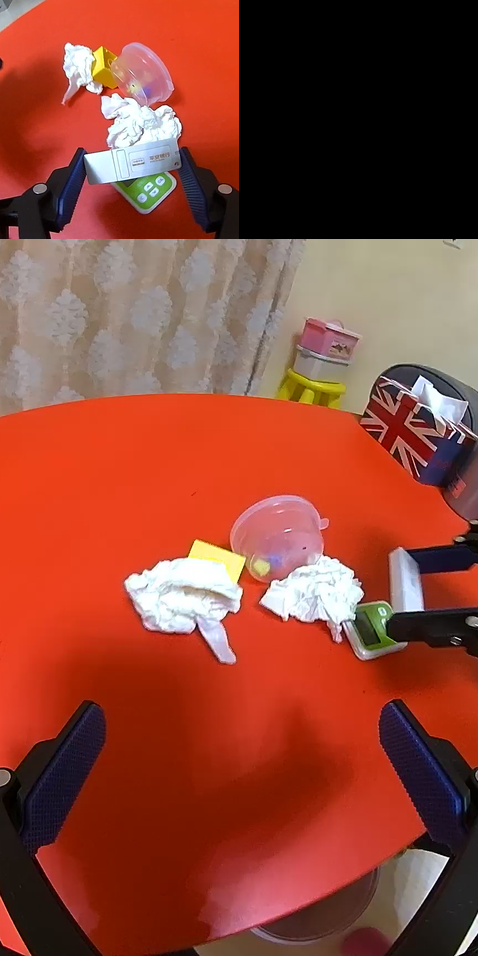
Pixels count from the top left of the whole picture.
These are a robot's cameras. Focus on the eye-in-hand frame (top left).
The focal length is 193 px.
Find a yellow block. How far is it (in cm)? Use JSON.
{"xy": [103, 70], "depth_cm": 17.7}
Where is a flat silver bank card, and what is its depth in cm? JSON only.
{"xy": [131, 163], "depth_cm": 10.7}
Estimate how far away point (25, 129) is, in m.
0.186
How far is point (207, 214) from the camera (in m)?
0.063
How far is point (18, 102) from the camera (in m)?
0.207
